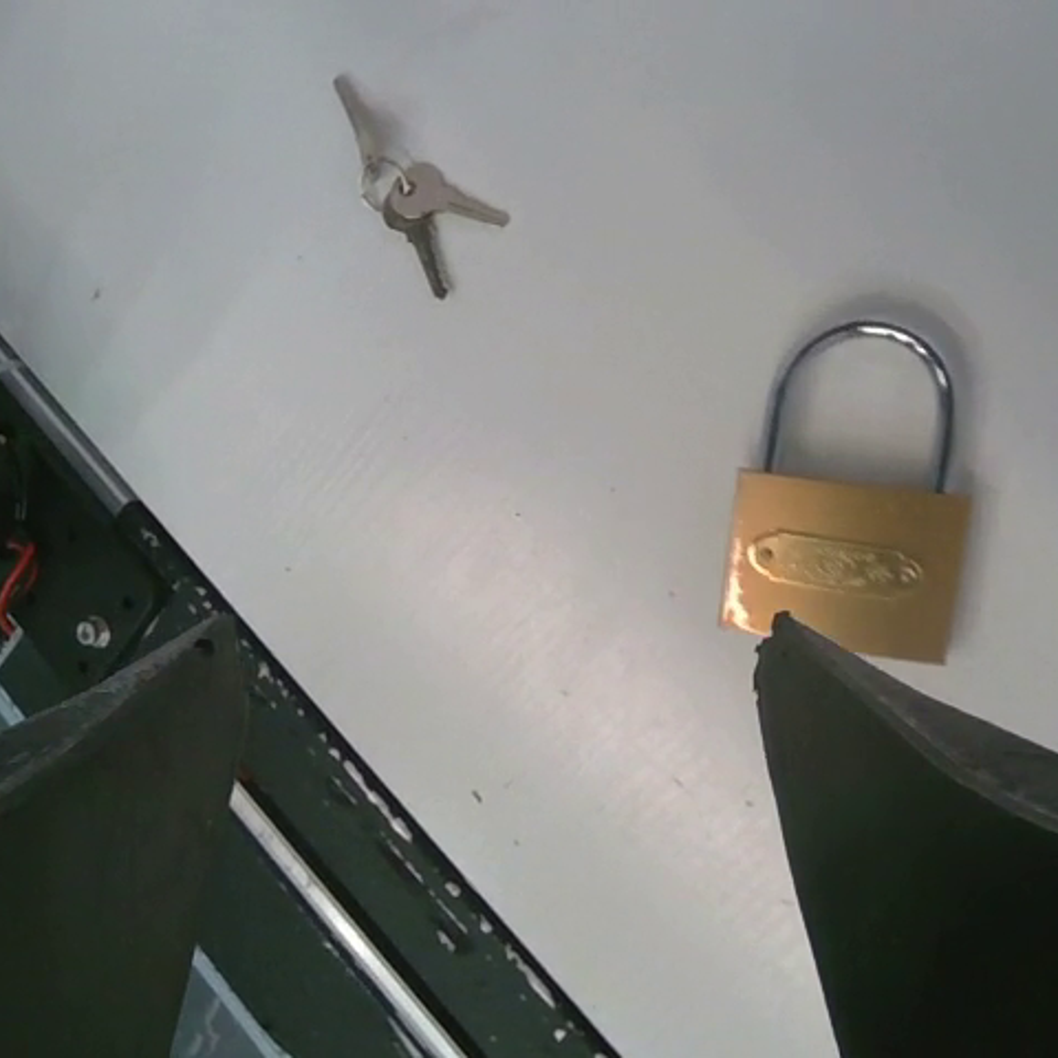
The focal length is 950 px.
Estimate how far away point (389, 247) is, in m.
0.344
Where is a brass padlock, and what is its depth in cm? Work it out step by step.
Pixel: (845, 556)
Opposite edges: (757, 469), (969, 503)
Apparent span = √((969 − 757)² + (503 − 469)²) = 215 px
Physical span ≈ 6.0 cm
Depth = focal length × physical span / apparent span = 950 × 6.0 / 215 = 26.5 cm
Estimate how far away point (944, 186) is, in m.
0.274
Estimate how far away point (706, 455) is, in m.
0.308
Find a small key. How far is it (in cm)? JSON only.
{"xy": [417, 225], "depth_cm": 33.7}
